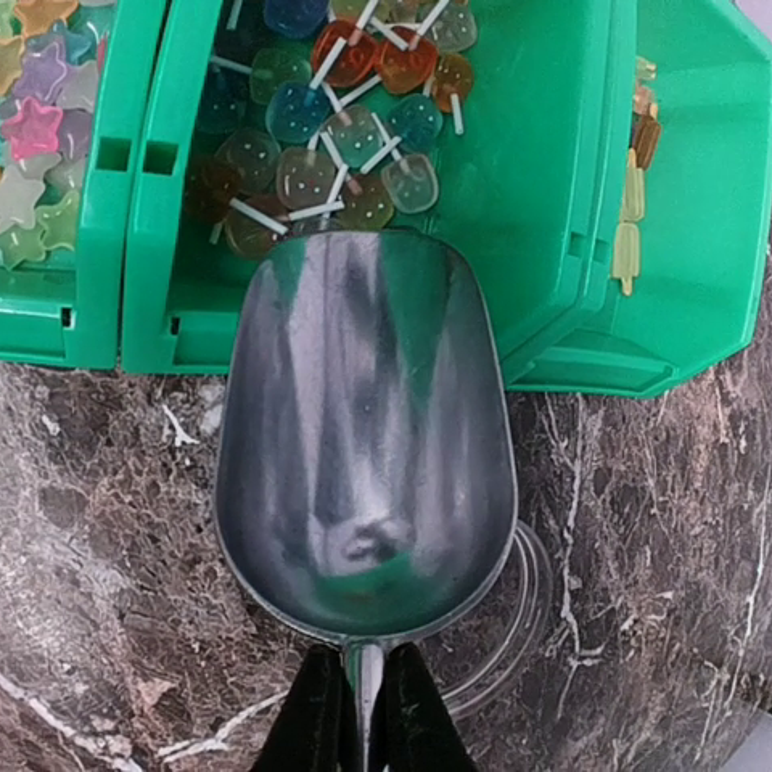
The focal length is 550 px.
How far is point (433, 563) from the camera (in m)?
0.095
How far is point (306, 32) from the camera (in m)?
0.158
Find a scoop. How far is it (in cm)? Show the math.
Pixel: (365, 494)
Edge pixels: (216, 500), (515, 500)
Apparent span = 515 - 216 = 299 px
Actual span ≈ 5.7 cm
Depth = focal length × actual span / apparent span = 550 × 5.7 / 299 = 10.5 cm
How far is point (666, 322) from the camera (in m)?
0.223
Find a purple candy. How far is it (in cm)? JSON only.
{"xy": [47, 71], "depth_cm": 13.3}
